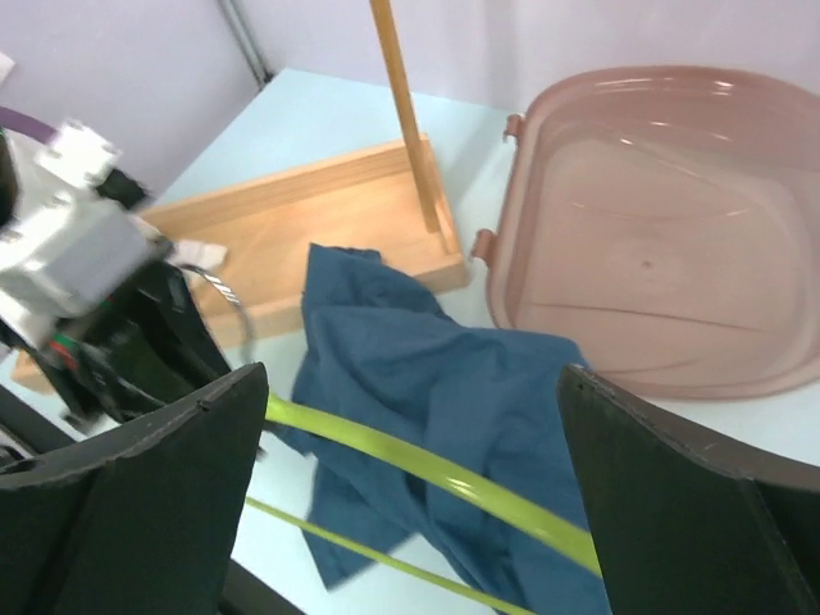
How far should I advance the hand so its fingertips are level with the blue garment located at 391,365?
roughly 17.2 centimetres

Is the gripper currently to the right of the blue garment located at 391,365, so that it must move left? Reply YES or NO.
YES

